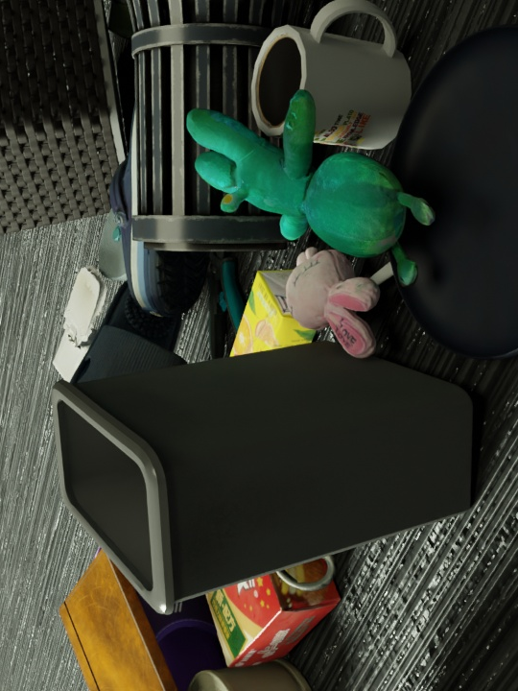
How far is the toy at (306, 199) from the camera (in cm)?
59.7
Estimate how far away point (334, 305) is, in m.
0.626
